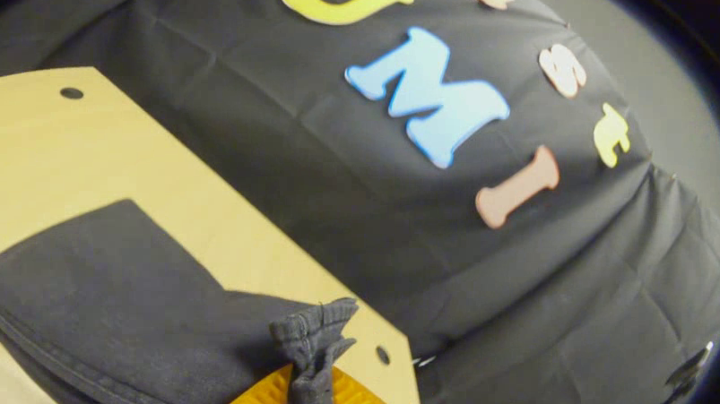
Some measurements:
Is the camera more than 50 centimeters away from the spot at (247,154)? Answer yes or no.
yes
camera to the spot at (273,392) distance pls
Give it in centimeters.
Depth: 9.0 centimeters.
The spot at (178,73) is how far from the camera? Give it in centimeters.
58.8 centimeters or so.
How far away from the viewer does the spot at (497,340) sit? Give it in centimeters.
Maybe 90.4 centimeters.
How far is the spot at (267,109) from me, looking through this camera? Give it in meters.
It's about 0.647 meters away.
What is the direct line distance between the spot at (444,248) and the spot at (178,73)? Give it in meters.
They're about 0.931 meters apart.
